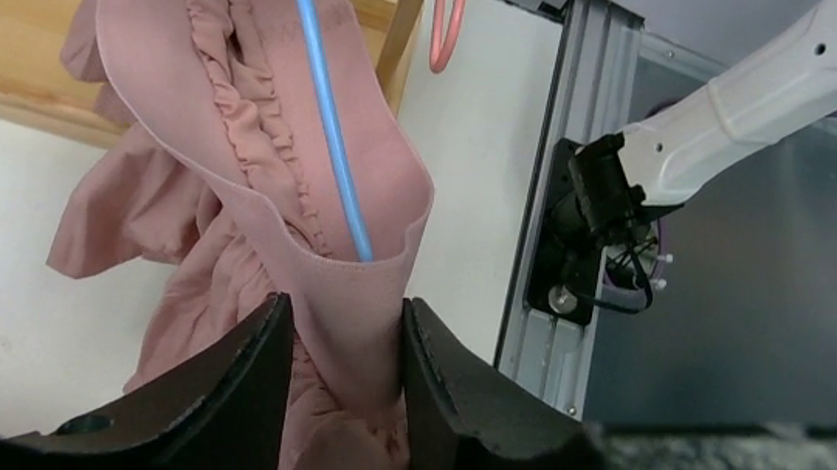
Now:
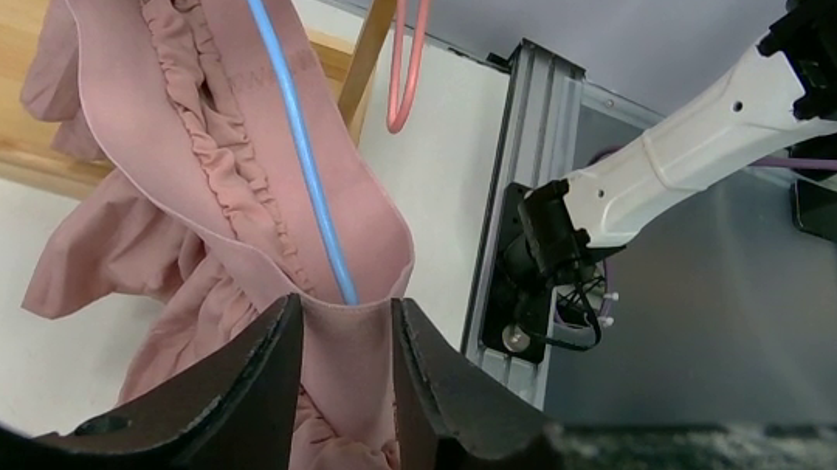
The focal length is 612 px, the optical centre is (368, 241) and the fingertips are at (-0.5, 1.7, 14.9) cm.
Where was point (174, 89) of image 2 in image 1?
[200, 36]
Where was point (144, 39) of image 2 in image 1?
out of view
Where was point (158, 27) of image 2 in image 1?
out of view
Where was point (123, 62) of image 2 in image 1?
[147, 3]
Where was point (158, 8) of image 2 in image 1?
out of view
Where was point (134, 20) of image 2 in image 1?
out of view
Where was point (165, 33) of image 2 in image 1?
out of view
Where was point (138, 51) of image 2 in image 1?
out of view
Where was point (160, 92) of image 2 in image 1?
[185, 39]
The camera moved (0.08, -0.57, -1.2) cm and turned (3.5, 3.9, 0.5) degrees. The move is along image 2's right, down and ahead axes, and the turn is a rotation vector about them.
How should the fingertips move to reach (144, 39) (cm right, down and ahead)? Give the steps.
Match in image 1: out of view, so can't triangulate
Estimated depth ≈ 23.9 cm
Right of the camera = (x - centre x) × depth / focal length = (144 - 368) × 23.9 / 612 = -8.7 cm
Down from the camera = (y - centre y) × depth / focal length = (39 - 241) × 23.9 / 612 = -7.9 cm
From the fingertips = (right, down, depth) - fingertips = (-8.7, -7.9, 23.9) - (-0.5, 1.7, 14.9) = (-8.2, -9.6, 9.0) cm
If I closed now, would that point be between the fingertips? no
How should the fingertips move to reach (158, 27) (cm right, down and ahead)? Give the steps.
Match in image 1: out of view, so can't triangulate
Estimated depth ≈ 24.1 cm
Right of the camera = (x - centre x) × depth / focal length = (158 - 368) × 24.1 / 612 = -8.3 cm
Down from the camera = (y - centre y) × depth / focal length = (27 - 241) × 24.1 / 612 = -8.4 cm
From the fingertips = (right, down, depth) - fingertips = (-8.3, -8.4, 24.1) - (-0.5, 1.7, 14.9) = (-7.8, -10.1, 9.2) cm
If I closed now, would that point be between the fingertips? no
